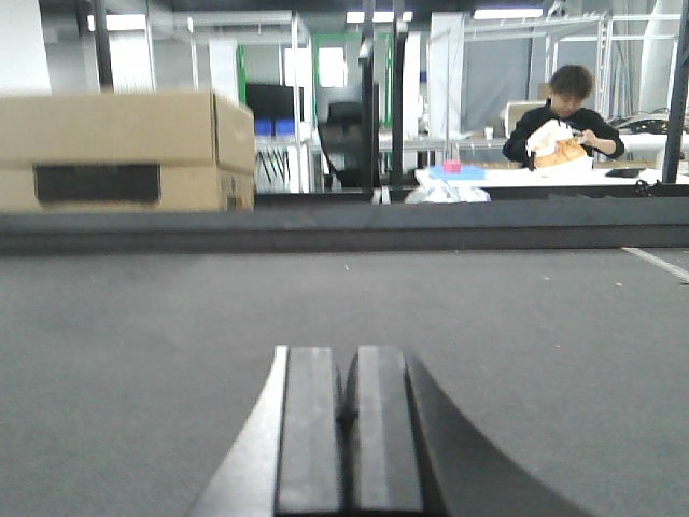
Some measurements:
What distance separates point (571, 282) from the camera?
=> 73.2 centimetres
I'm trying to tell which is farther from the camera, point (101, 425) or point (65, 480).
=> point (101, 425)
Compare point (201, 343) with point (174, 226): which one is closer to the camera?
=> point (201, 343)
Tell me how far it is between point (101, 425) and point (571, 282).
=> 59.5 centimetres
What distance is there between point (201, 343) and point (174, 226)?
=> 42.2 centimetres
Let me know the depth of point (619, 349).
=> 53.7 centimetres
Need depth of point (236, 242) from the camera.
=> 94.9 centimetres
